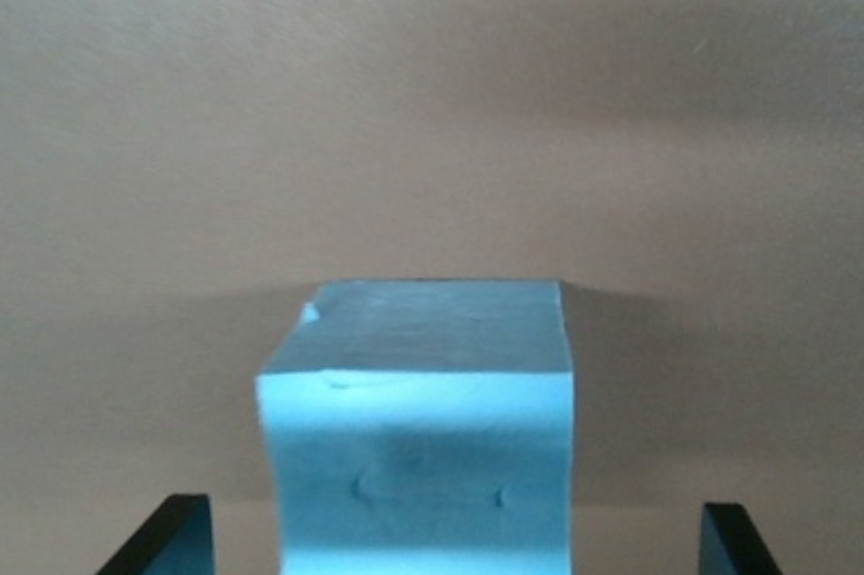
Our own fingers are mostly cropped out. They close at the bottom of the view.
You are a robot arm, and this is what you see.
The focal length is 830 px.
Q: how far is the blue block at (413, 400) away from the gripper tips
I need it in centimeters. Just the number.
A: 3.3
